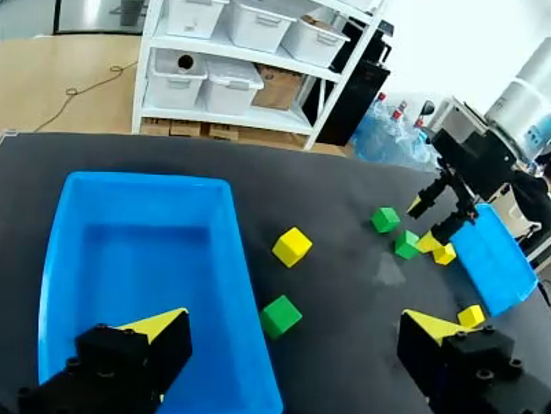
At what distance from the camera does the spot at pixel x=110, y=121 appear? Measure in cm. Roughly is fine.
141 cm.
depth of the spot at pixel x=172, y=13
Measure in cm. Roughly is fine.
The camera is 107 cm from the spot at pixel x=172, y=13.
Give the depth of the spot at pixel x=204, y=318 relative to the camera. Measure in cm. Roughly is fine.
Its depth is about 26 cm.
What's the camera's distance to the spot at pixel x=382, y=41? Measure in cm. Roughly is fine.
Roughly 157 cm from the viewpoint.
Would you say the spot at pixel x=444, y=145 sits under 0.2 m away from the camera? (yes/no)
no
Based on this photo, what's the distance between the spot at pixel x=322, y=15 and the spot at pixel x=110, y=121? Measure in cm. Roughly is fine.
That's roughly 151 cm.
